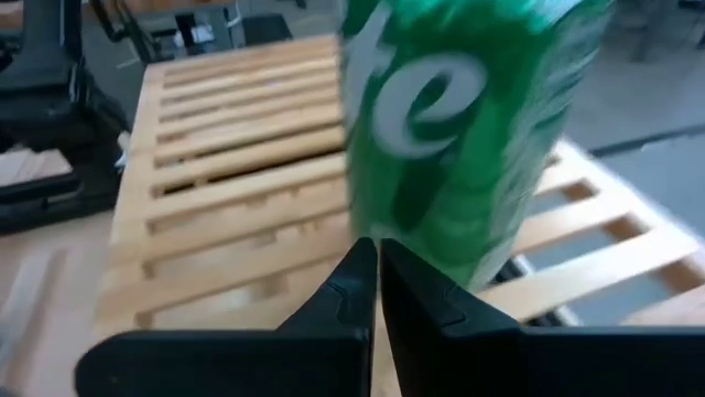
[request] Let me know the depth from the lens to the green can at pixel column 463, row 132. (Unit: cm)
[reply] 9.2
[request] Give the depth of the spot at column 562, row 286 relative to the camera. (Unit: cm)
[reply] 14.2
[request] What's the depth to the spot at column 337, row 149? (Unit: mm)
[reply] 224
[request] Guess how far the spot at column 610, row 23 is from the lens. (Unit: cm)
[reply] 294.5
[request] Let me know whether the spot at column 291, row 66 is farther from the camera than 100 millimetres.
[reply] yes
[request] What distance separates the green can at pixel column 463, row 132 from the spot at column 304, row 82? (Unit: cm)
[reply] 21.1
